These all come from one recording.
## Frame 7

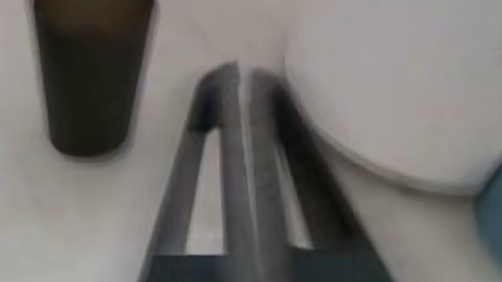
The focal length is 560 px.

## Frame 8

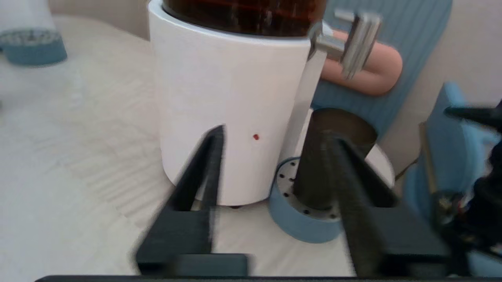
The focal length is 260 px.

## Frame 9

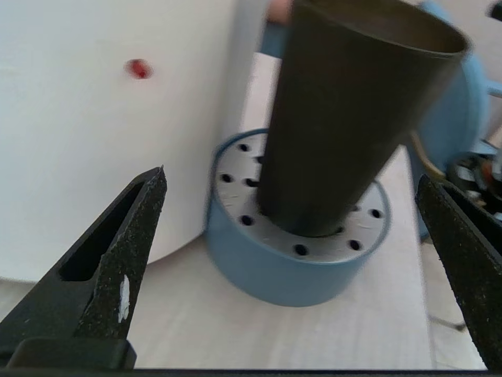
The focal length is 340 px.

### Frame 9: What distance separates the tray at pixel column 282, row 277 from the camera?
197 mm

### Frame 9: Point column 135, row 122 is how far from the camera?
133 mm

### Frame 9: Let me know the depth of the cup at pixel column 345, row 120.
137 mm

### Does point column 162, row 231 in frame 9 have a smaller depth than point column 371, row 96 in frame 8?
yes

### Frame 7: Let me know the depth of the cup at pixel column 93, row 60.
321 mm

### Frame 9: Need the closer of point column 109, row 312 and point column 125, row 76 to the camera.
point column 109, row 312

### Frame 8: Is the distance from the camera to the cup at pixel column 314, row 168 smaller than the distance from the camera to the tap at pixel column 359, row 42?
no

